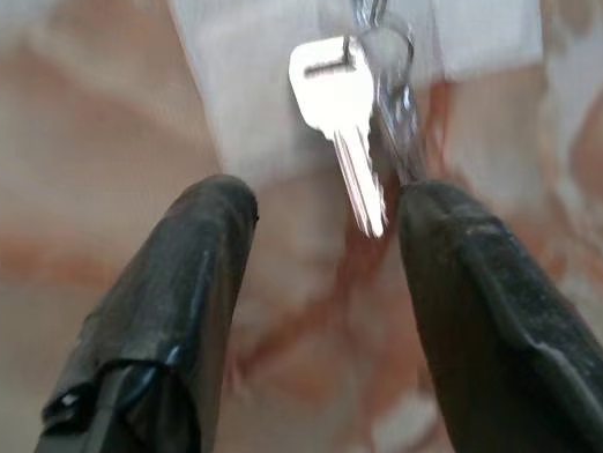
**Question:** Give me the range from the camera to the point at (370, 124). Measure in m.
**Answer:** Roughly 0.130m.

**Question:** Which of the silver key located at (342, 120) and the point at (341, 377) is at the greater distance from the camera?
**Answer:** The point at (341, 377) is the farther one.

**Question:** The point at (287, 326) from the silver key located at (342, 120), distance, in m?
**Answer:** My estimate is 0.064m.

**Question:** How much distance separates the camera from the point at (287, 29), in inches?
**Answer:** 4.6in from the camera.

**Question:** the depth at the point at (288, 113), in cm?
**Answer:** It's about 12.3cm away.

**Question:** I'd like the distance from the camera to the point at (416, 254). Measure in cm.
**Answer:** Close to 8.9cm.

